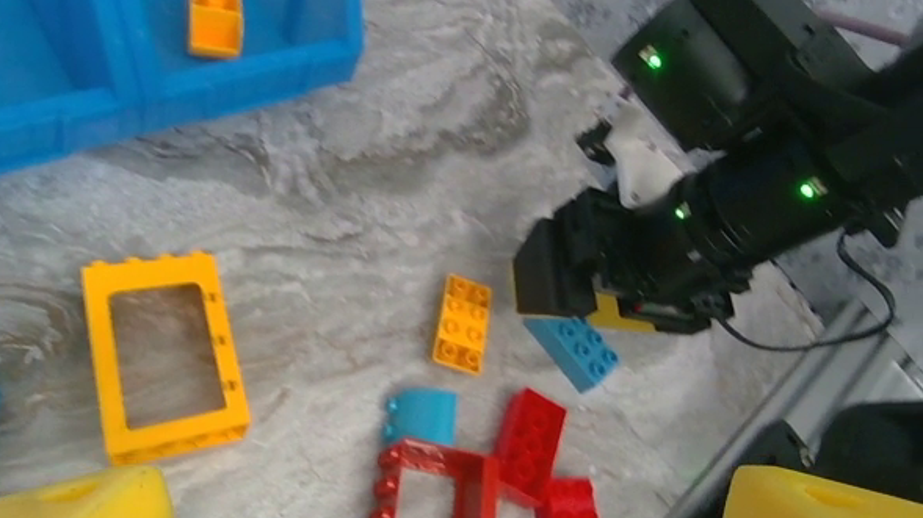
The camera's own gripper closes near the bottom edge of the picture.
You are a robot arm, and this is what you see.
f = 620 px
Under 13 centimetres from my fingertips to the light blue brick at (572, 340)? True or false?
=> False.
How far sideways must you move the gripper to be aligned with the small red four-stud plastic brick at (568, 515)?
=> Lining my fingers up with the small red four-stud plastic brick at (568, 515) takes a sideways move of 7.2 centimetres right.
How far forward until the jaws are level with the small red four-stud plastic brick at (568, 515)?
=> In the pointing direction, the distance still to close between the jaws and the small red four-stud plastic brick at (568, 515) is 19.2 centimetres.
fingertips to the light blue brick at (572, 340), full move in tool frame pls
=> In the gripper's own frame, the offset from the fingertips to the light blue brick at (572, 340) is 8.4 centimetres right, 14.6 centimetres down and 28.0 centimetres forward.
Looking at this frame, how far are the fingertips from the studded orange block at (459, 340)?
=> The studded orange block at (459, 340) sits 29.1 centimetres from the gripper's fingertips.
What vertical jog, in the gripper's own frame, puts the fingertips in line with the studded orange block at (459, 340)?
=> The up/down move of the end effector in its own frame that lines it up with the studded orange block at (459, 340) is 13.3 centimetres down.
